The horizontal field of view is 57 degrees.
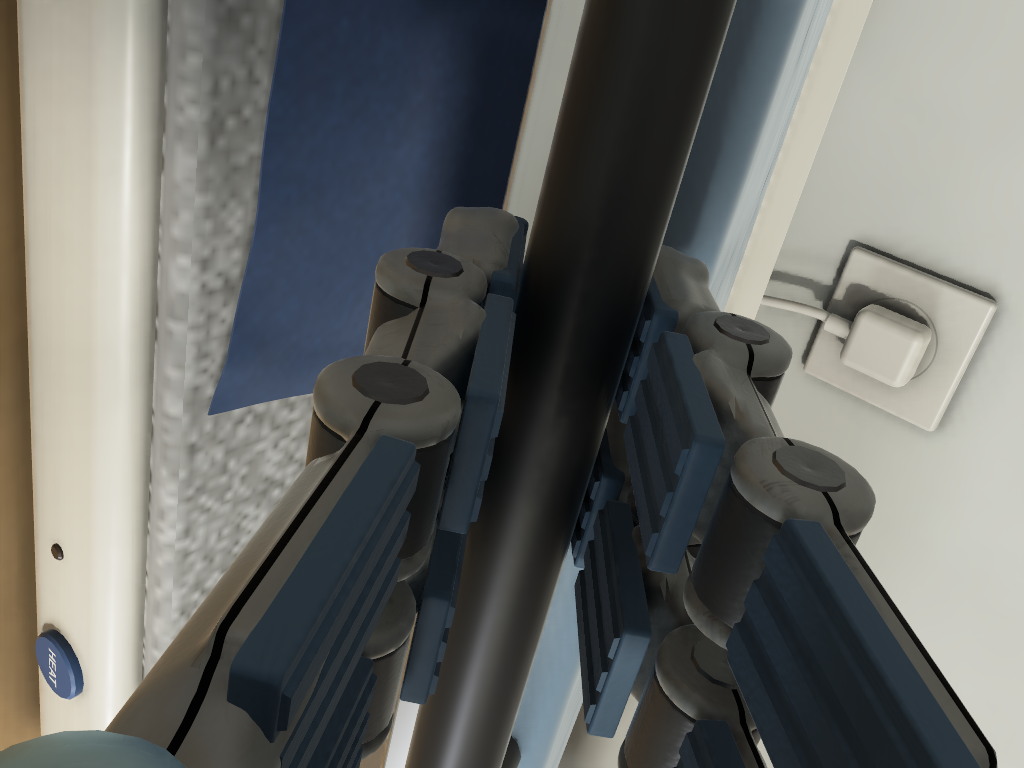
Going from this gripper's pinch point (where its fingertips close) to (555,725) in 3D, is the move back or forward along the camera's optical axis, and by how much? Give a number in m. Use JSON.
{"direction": "forward", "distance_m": 0.086}

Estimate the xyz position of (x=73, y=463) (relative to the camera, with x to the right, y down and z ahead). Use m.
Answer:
(-0.136, 0.025, 0.293)

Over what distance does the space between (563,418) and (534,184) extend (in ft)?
0.20

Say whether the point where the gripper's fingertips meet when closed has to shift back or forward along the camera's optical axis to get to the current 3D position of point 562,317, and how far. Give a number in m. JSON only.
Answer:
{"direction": "back", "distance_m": 0.021}

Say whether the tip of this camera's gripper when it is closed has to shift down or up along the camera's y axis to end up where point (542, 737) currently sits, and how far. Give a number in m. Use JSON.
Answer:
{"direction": "down", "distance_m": 0.083}

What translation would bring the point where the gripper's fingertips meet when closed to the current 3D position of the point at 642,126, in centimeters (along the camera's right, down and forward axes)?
(1.0, -3.5, -3.3)

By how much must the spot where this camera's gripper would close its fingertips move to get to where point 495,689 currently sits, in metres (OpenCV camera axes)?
(-0.008, 0.048, 0.013)

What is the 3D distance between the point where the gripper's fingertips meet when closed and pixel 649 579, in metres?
0.03

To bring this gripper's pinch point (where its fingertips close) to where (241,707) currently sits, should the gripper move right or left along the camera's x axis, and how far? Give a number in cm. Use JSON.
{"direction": "left", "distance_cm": 2.4}

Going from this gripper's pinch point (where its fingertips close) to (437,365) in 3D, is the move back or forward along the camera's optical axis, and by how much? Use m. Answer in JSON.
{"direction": "back", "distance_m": 0.042}

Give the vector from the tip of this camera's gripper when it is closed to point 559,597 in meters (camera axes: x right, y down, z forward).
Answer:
(0.005, 0.043, 0.061)

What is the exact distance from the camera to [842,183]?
551mm

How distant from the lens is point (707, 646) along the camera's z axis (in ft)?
0.37

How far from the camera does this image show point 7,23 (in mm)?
258

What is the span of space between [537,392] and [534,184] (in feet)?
0.19

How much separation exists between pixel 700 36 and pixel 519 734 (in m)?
0.17

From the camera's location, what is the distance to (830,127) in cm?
54.7

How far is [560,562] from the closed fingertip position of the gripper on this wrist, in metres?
0.03

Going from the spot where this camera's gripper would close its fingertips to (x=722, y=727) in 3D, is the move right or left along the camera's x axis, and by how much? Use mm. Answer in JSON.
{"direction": "right", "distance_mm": 18}

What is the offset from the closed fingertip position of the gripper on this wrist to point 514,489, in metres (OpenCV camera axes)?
(-0.005, 0.012, -0.007)
